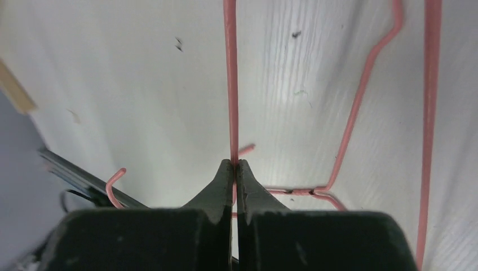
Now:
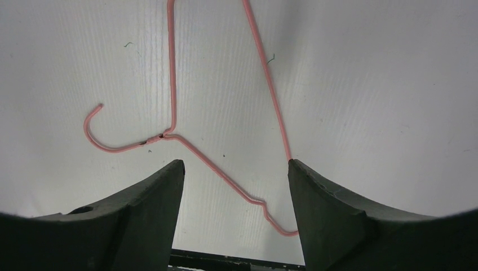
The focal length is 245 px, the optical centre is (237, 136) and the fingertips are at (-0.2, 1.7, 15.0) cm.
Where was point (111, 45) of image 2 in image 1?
[281, 90]
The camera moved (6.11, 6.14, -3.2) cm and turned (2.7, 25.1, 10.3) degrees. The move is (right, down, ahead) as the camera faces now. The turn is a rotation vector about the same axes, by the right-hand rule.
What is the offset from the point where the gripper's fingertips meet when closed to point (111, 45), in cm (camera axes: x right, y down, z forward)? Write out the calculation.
Same point in image 1: (281, 90)
Lens distortion: small
With the camera's turn undone = (281, 90) rotated by (-2.7, -25.1, -10.3) degrees = (164, 104)
Parallax in y = 104 - 45 = 59 px
Pixels from centre = 104 - 136 = -32 px
Depth = (focal length * move down - pixels from centre * move ahead) / parallax = (245 * 6.14 - (-32) * (-3.2)) / 59 = (1504.3 - 102.4) / 59 = 1401.9 / 59 = 23.8 cm
Right of the camera ≈ -12.5 cm
Down from the camera ≈ -8.9 cm
Offset = (right, down, depth) - fingertips = (-12.5, -8.9, 23.8) - (-0.2, 1.7, 15.0) = (-12.3, -10.6, 8.8) cm
Would the fingertips close on that exact spot? no
